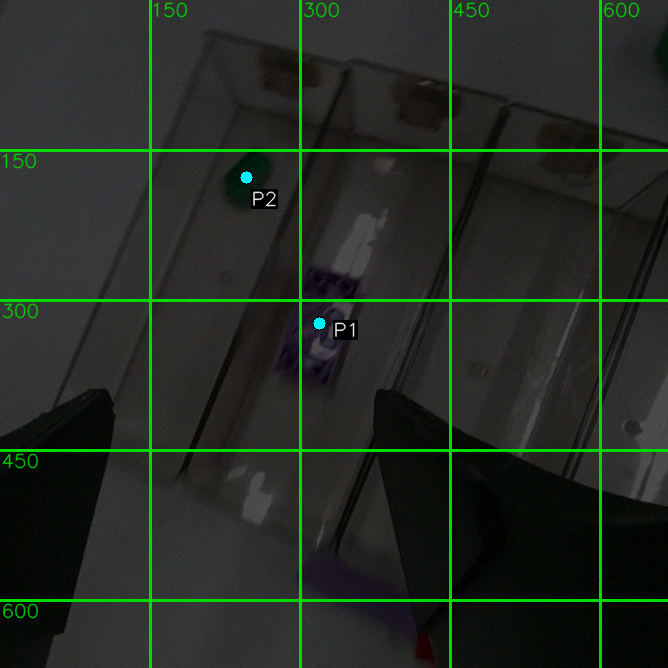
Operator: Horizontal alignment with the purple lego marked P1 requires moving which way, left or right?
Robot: Right
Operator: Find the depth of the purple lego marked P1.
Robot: Roughly 30.1 centimeters
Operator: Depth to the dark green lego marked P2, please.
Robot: Roughly 33.1 centimeters
